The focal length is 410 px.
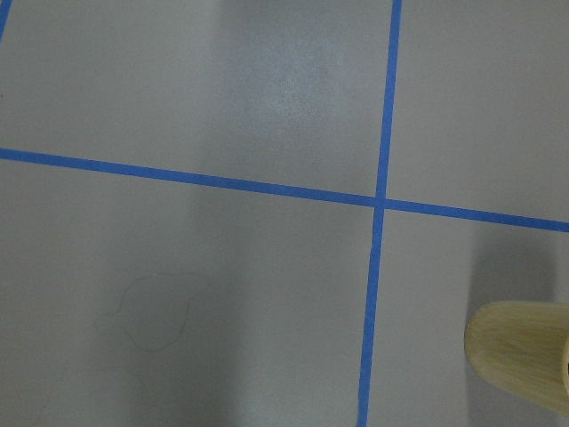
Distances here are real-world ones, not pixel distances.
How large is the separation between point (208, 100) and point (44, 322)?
25.6cm

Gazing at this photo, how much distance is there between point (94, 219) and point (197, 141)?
0.121 metres

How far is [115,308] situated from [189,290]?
0.069m

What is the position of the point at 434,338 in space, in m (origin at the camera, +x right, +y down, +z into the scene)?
(0.140, 0.119, 0.386)

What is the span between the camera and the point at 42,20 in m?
0.416

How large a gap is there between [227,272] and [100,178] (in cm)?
15.1

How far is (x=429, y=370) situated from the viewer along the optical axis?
0.381m

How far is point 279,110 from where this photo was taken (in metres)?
0.414

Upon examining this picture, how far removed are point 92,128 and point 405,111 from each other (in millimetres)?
313

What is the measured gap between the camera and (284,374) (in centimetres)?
37.4

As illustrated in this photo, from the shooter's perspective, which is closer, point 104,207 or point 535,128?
point 104,207

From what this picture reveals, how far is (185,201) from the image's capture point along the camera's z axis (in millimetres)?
394

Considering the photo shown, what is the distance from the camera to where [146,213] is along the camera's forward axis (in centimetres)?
39.0

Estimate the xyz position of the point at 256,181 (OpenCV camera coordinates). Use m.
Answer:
(-0.028, -0.030, 0.401)

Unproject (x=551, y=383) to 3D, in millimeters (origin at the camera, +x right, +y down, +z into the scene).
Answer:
(175, 113, 269)

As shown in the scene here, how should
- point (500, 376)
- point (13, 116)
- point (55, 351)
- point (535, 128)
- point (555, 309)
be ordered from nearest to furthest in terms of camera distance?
point (555, 309) → point (500, 376) → point (55, 351) → point (13, 116) → point (535, 128)

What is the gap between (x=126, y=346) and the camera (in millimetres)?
371

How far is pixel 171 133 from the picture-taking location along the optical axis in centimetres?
40.4

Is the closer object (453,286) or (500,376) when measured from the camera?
(500,376)

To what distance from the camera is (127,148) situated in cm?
39.9

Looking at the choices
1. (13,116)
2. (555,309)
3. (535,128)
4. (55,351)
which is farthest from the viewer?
(535,128)

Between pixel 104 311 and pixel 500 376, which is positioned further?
pixel 104 311

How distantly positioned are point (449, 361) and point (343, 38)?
0.338m
